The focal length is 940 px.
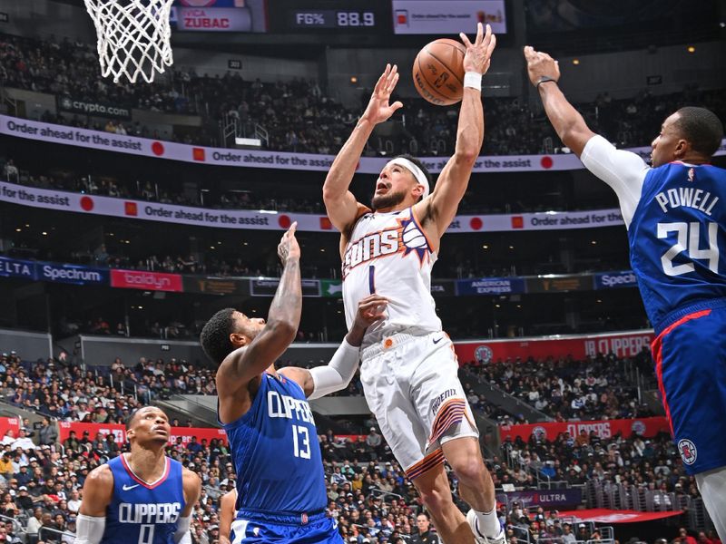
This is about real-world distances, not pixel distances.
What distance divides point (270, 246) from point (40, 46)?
1227 centimetres

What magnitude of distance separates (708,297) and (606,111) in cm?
4163

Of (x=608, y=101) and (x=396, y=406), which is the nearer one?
(x=396, y=406)

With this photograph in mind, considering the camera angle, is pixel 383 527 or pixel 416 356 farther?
pixel 383 527

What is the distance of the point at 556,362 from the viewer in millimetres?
38500

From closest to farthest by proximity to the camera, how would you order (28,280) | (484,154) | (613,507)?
(613,507) → (28,280) → (484,154)

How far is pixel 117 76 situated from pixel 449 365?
13.9 meters

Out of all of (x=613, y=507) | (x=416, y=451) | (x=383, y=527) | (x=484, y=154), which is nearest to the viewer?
(x=416, y=451)

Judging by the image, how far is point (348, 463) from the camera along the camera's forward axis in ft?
85.4

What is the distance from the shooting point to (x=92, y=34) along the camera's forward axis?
1596 inches

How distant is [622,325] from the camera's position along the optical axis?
41531 millimetres

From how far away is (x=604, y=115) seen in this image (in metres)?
43.6

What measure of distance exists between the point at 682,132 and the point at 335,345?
3420cm

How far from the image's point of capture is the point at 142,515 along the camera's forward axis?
675 centimetres

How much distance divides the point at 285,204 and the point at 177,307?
6.26 meters

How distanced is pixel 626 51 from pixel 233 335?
144ft

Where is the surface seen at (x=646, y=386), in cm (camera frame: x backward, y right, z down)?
(-3634, 1096, 444)

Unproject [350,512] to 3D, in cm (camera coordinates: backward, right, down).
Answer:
(-1962, -26, 503)

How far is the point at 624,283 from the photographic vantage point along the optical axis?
39250 millimetres

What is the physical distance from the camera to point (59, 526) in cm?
1566

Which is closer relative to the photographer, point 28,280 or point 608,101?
point 28,280

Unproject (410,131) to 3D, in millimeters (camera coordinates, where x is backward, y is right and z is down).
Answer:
(-42906, 2174, -6438)

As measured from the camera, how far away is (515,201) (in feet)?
141
